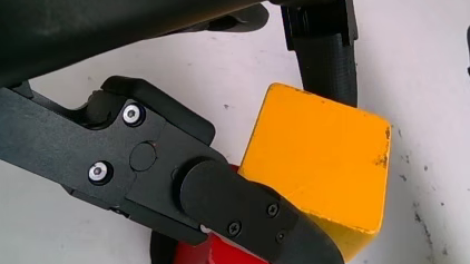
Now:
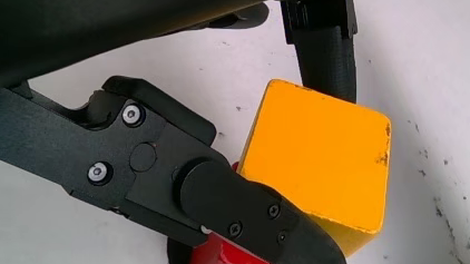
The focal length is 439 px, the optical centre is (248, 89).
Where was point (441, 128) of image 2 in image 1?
[423, 135]
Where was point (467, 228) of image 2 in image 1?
[444, 235]
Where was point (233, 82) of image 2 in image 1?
[222, 80]
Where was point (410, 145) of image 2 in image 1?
[393, 150]
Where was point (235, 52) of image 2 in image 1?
[225, 49]
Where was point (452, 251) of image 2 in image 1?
[430, 257]
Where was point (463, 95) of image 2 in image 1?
[446, 102]
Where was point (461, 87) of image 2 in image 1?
[444, 94]
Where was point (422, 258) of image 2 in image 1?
out of view
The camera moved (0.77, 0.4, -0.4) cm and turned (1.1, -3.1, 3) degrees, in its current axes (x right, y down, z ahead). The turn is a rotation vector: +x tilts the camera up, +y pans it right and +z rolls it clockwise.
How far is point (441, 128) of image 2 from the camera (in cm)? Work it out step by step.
Match in image 1: (423, 135)
Lens distortion: small
Corrected for the turn = (423, 135) rotated by (-1.1, 3.1, -3) degrees = (454, 135)
Shift in x = 454 − 441 = 13 px
Pixels from centre = 454 − 248 = 206 px
Depth = (focal length × move right − pixels from centre × move ahead) / shift = (439 × 0.77 − 206 × (-0.4)) / 13 = (338.03 − (-82.4)) / 13 = 420.43 / 13 = 32.3 cm
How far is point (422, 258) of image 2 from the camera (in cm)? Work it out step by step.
Match in image 1: out of view, so can't triangulate
Depth by eye ≈ 25.6 cm
